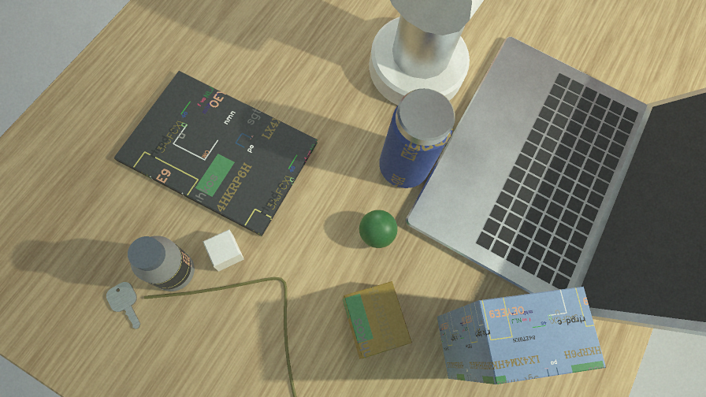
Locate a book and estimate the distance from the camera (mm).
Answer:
(217, 152), 575 mm

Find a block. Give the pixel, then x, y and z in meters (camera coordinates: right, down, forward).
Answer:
(223, 250), at (-0.137, 0.055, 0.517)

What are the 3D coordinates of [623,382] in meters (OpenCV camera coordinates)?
(0.294, 0.200, 0.532)

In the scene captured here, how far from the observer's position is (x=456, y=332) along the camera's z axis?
0.471 m

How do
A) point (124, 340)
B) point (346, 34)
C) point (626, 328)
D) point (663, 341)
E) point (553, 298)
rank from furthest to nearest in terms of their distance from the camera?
point (663, 341)
point (346, 34)
point (626, 328)
point (124, 340)
point (553, 298)

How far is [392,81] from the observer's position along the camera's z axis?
23.29 inches

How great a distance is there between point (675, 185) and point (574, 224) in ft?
0.357

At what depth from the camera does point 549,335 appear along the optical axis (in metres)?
0.394

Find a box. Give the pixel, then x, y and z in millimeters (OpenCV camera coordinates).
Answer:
(521, 337), at (135, 111, 392)

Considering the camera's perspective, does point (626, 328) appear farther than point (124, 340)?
Yes

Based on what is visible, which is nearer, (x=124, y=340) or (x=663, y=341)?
(x=124, y=340)

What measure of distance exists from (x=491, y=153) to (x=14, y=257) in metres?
0.551

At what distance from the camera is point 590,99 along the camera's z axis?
2.061 ft

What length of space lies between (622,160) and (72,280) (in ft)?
2.143

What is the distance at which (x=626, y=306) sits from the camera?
0.481 m

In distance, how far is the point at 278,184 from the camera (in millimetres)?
567

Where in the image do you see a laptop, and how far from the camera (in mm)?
(577, 191), 586 mm

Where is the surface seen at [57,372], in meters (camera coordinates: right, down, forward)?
(-0.299, 0.177, 0.497)

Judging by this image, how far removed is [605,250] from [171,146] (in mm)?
508

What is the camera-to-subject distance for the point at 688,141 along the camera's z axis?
0.543 metres

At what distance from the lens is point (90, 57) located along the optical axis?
61.3 cm
